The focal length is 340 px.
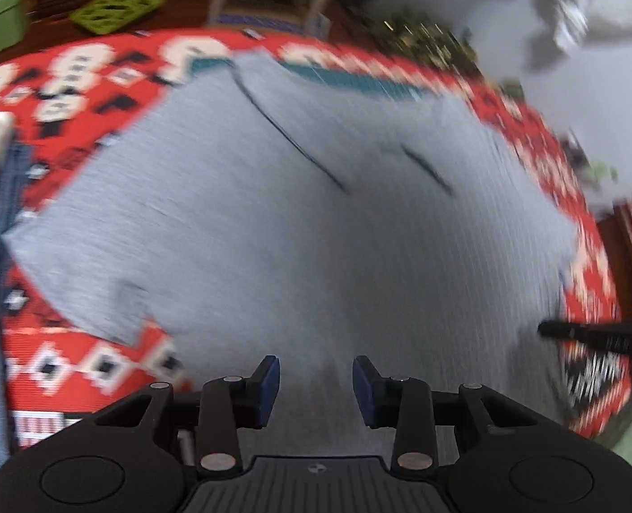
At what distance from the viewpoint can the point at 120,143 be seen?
21.9cm

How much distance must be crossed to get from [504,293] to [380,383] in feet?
0.824

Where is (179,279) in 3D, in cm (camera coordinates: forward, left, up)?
(19.8, 8.6, -1.3)

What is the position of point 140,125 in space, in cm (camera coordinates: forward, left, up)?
(22.9, 14.1, 10.9)

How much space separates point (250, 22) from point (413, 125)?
114.9 centimetres

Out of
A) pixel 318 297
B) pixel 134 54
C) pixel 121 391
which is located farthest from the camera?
pixel 134 54

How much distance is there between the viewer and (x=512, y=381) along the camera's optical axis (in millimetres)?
258

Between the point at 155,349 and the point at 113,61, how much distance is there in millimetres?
291

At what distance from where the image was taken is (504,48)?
3.946 feet

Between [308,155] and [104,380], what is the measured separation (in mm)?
224

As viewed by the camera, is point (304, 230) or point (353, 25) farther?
point (353, 25)

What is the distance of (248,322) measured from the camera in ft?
0.673

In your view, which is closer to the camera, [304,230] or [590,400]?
[304,230]

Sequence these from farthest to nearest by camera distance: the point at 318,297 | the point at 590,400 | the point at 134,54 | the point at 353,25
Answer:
the point at 353,25
the point at 590,400
the point at 134,54
the point at 318,297

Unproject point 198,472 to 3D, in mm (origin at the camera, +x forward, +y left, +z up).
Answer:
(54, 24, -43)

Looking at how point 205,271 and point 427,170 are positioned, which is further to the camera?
point 427,170

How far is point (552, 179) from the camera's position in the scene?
422 mm

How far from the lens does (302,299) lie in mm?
223

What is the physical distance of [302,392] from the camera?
20.0cm

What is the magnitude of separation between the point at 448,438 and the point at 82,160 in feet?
1.172

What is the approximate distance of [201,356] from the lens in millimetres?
187

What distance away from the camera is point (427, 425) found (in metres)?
0.070

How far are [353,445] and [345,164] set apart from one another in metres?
0.217
